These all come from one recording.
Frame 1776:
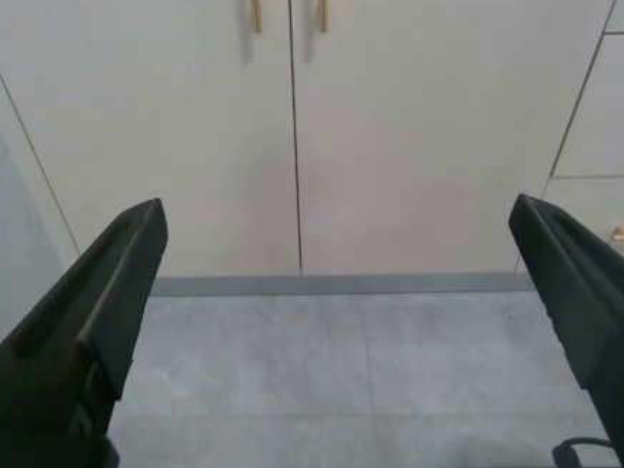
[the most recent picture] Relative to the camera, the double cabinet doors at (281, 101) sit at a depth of sixty-eight centimetres.
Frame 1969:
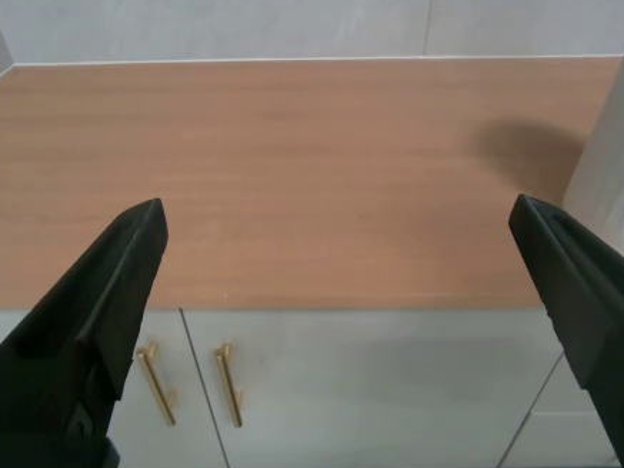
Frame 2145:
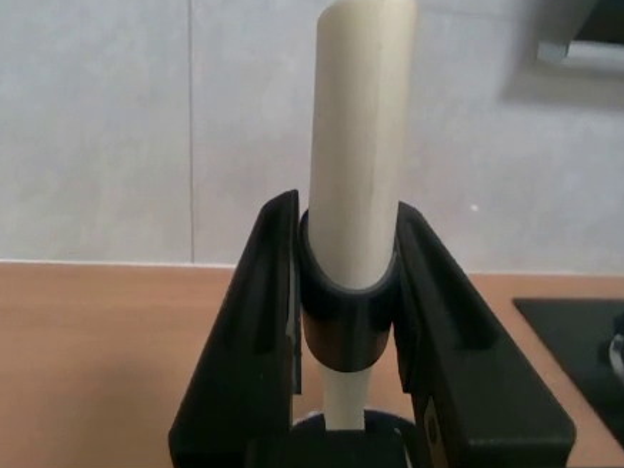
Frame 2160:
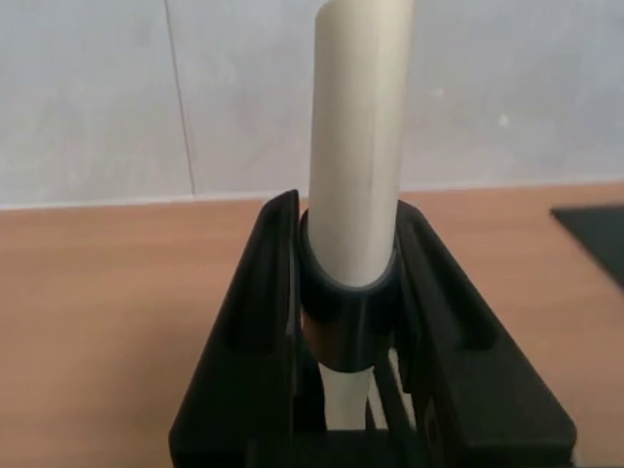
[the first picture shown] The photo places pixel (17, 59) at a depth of sixty-two centimetres.
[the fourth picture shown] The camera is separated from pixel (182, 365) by forty-four centimetres.
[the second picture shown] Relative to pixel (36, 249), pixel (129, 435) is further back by seventeen centimetres.
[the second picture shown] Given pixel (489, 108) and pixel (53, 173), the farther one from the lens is pixel (489, 108).
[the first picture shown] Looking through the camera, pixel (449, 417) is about eighty-four centimetres away.
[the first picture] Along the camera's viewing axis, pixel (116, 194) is seventy-eight centimetres out.
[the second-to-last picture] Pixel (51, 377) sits fifty-one centimetres from the camera.
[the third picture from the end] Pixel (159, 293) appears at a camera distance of forty-three centimetres.
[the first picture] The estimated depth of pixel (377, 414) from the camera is eighty-five centimetres.
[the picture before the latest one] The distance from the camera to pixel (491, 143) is sixty-five centimetres.
